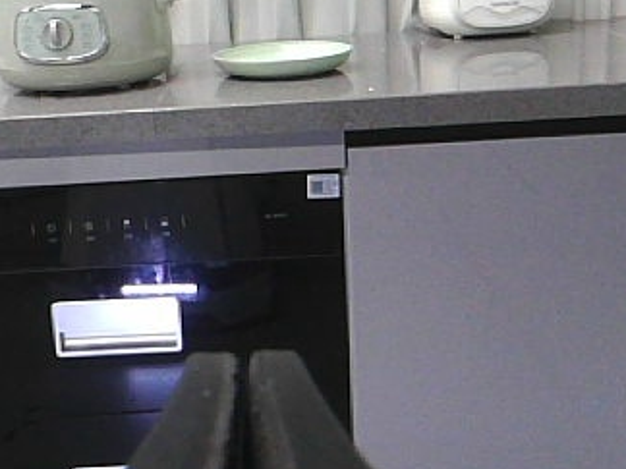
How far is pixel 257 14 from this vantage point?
171.6 centimetres

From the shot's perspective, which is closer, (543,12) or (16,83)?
(16,83)

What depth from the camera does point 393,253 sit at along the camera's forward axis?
3.910ft

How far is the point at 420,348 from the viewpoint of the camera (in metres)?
1.236

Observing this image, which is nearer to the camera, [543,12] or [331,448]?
[331,448]

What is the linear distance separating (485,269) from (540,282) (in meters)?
0.069

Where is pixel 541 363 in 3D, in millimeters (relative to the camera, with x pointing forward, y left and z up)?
(1251, -286, -162)

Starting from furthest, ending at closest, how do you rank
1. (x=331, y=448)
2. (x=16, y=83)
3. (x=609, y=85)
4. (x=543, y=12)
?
1. (x=543, y=12)
2. (x=16, y=83)
3. (x=609, y=85)
4. (x=331, y=448)

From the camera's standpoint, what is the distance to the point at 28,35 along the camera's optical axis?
118.4 cm

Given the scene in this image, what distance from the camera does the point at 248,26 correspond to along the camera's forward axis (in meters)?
1.724

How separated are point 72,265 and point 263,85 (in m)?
0.332

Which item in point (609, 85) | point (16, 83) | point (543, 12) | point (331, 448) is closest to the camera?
point (331, 448)

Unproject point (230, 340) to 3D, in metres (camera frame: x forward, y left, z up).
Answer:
(1.227, 0.104, -0.135)

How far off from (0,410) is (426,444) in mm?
551

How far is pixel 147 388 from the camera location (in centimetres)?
124.3

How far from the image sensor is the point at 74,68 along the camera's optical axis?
1.191 metres

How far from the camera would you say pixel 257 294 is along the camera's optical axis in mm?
1208

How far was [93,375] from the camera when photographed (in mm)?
1232

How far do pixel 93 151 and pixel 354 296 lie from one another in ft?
1.200

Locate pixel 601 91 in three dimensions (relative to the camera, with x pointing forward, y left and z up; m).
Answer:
(1.130, -0.329, 0.165)

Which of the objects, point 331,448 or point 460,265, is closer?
point 331,448

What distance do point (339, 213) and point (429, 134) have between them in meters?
0.144

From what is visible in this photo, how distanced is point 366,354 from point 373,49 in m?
0.507
